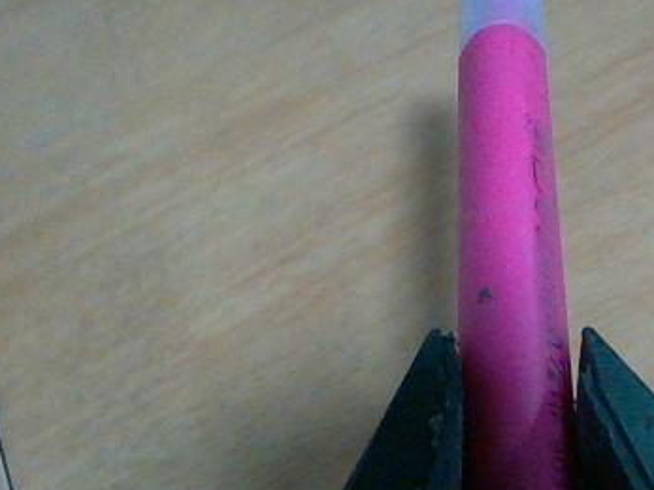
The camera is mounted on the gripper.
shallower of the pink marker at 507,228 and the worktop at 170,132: The pink marker
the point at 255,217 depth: 21 centimetres
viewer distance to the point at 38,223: 22 centimetres
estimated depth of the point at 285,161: 22 centimetres
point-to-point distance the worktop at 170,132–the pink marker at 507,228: 16 centimetres
